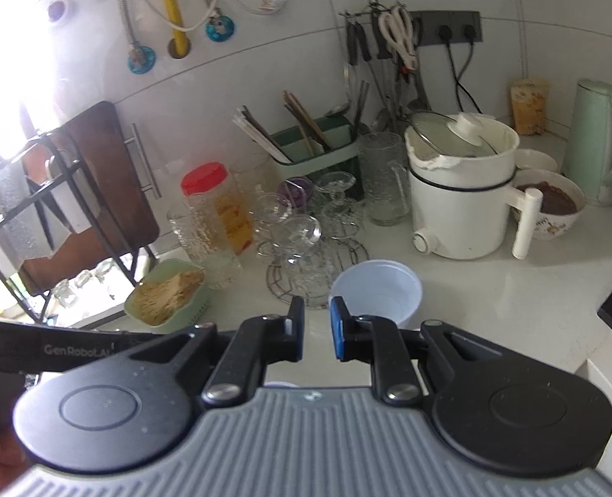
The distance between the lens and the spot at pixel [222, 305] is 495 millimeters.
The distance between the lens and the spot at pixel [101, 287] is 533 millimeters.
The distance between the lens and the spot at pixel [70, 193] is 379 millimeters.
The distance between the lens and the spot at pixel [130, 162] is 489 millimeters.
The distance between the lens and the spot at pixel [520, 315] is 337 millimeters.
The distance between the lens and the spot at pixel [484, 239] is 416 millimeters.
